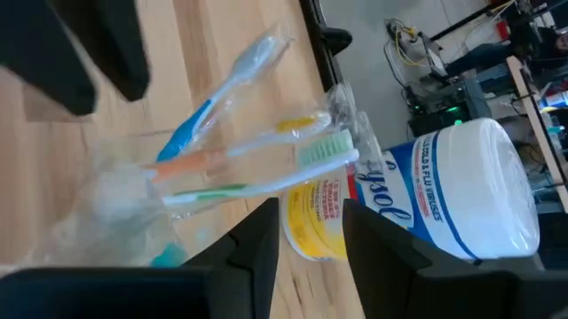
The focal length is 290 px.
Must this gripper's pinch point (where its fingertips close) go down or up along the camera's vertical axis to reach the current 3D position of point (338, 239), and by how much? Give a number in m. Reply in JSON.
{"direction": "down", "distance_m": 0.057}

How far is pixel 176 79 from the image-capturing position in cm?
29.3

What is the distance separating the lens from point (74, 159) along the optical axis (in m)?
0.219

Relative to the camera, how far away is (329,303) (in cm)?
34.7

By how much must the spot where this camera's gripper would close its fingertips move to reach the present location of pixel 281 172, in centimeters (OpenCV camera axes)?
(-1.2, -1.2, 3.8)

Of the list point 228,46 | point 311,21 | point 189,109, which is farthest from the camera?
point 311,21

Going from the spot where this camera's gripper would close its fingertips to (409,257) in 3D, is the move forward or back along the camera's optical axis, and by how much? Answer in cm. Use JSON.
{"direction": "back", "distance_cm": 4.6}

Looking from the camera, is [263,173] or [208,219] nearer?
[263,173]

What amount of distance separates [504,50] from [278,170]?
3542 mm

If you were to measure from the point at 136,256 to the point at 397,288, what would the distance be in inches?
8.69

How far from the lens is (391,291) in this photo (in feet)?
0.221

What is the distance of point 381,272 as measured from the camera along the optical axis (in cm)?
7.3

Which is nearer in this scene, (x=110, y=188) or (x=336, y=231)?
(x=110, y=188)

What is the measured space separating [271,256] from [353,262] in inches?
1.12

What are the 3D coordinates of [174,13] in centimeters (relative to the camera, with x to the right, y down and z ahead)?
(-12.0, -16.1, 31.3)

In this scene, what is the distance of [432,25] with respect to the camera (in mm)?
4125

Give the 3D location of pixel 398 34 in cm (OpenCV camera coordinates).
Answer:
(129.9, -142.7, 323.1)

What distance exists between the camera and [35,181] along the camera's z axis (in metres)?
0.201

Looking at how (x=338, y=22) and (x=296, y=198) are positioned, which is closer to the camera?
(x=296, y=198)

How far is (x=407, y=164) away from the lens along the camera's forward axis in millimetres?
225

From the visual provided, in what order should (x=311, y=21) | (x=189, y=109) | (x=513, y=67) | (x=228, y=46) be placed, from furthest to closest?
1. (x=513, y=67)
2. (x=311, y=21)
3. (x=228, y=46)
4. (x=189, y=109)

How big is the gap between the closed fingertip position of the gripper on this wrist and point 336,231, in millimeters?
174

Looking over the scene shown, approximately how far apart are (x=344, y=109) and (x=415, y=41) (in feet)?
13.058

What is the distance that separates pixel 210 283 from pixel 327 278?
350 millimetres

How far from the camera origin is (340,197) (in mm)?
267

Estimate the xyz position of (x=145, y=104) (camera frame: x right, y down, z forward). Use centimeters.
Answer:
(-12.8, -5.2, 26.7)

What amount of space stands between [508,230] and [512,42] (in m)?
3.500
